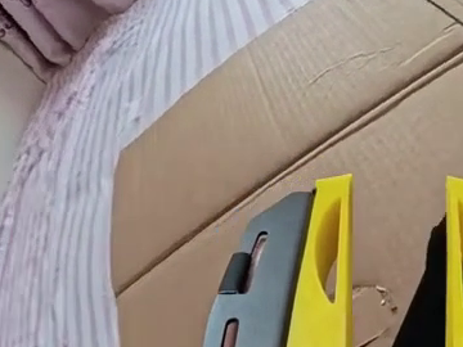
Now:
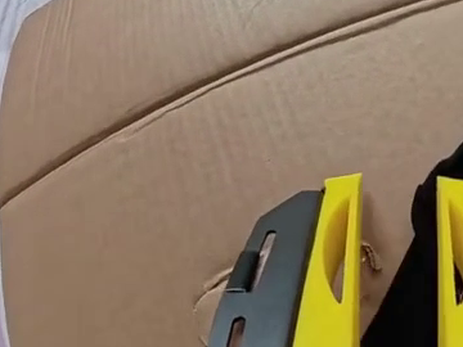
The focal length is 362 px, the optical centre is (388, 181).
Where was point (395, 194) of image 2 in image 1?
[404, 246]
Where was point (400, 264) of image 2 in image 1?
[413, 295]
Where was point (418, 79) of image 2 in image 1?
[417, 148]
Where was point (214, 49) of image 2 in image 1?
[265, 157]
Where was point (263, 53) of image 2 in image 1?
[300, 154]
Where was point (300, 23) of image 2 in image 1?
[325, 124]
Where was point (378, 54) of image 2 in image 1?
[385, 135]
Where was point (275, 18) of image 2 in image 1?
[307, 124]
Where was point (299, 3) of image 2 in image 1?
[322, 108]
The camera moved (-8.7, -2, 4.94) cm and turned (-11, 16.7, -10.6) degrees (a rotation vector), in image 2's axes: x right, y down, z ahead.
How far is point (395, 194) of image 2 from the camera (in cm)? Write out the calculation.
Match in image 1: (404, 246)
Lens distortion: small
With the camera's turn undone = (404, 246) rotated by (11, -16.7, 10.6) degrees = (291, 169)
Shift in x = 291 − 395 = -104 px
Pixels from centre = 291 − 388 = -97 px
Depth = (focal length × move right − pixels from centre × move ahead) / shift = (362 × (-8.7) − (-97) × 4.94) / (-104) = (-3149.4 − (-479.18)) / (-104) = -2670.22 / (-104) = 25.7 cm
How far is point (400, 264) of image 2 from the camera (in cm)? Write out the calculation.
Match in image 1: (413, 295)
Lens distortion: small
With the camera's turn undone = (413, 295) rotated by (11, -16.7, 10.6) degrees = (292, 217)
Shift in x = 292 − 400 = -108 px
Pixels from centre = 292 − 388 = -96 px
Depth = (focal length × move right − pixels from centre × move ahead) / shift = (362 × (-8.7) − (-96) × 4.94) / (-108) = (-3149.4 − (-474.24)) / (-108) = -2675.16 / (-108) = 24.8 cm
